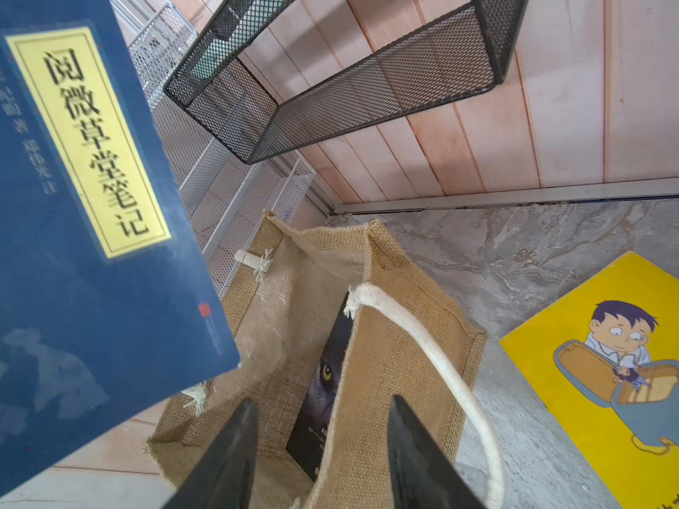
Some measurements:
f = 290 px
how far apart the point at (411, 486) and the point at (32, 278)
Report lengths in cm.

My estimate is 15.7cm.

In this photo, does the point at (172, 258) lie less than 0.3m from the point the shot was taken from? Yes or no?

yes

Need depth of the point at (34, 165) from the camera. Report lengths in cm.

Somewhere near 11.0cm.

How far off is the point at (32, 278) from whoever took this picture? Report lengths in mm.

That's 111mm.

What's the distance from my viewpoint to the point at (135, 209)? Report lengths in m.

Close to 0.129m.

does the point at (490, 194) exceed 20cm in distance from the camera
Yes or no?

yes

